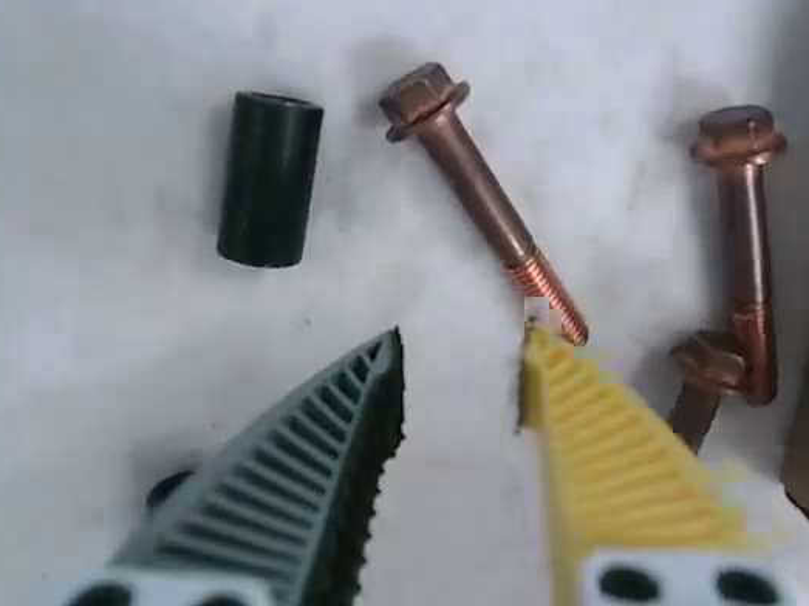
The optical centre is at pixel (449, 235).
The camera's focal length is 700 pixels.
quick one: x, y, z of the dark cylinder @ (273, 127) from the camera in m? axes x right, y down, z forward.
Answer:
(-0.039, -0.024, 0.153)
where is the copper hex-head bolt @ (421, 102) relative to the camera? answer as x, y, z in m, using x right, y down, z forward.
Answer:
(-0.007, -0.030, 0.157)
